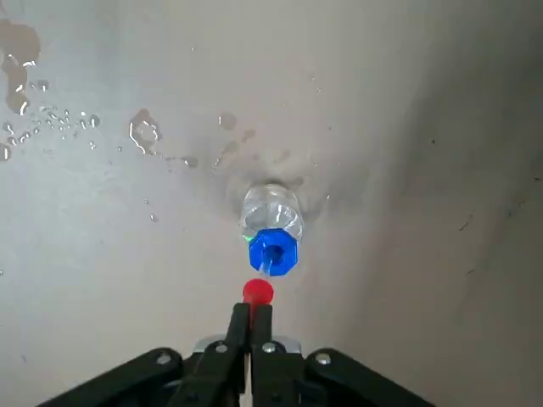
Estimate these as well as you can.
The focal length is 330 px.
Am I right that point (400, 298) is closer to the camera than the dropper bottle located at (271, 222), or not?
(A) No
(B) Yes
(A) No
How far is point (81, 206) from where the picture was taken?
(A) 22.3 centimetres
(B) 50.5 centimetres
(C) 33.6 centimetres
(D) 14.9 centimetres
(C) 33.6 centimetres
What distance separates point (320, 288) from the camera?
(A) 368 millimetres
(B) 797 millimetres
(A) 368 millimetres
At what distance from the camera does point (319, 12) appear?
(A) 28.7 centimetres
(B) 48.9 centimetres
(A) 28.7 centimetres
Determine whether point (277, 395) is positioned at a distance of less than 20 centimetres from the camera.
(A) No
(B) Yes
(B) Yes
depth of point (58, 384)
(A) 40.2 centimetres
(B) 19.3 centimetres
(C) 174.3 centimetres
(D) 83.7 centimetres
(A) 40.2 centimetres
